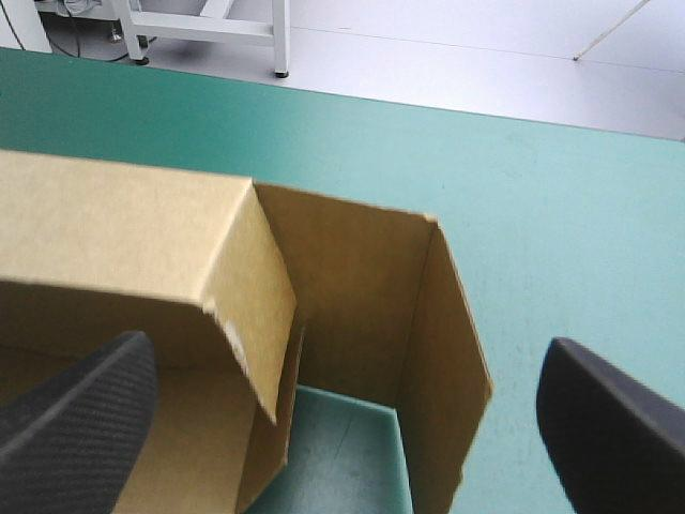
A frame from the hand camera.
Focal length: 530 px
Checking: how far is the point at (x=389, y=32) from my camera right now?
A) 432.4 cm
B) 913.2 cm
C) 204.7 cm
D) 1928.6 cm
C
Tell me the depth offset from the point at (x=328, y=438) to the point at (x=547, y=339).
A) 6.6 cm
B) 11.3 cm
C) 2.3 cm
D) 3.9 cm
A
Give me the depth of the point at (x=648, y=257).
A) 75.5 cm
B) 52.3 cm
B
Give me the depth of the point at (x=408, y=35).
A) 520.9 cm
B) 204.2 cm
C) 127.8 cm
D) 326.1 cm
B
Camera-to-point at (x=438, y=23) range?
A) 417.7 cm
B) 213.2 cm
B
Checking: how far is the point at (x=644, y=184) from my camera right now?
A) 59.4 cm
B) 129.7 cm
A
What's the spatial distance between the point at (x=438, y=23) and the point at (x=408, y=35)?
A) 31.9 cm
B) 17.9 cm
B
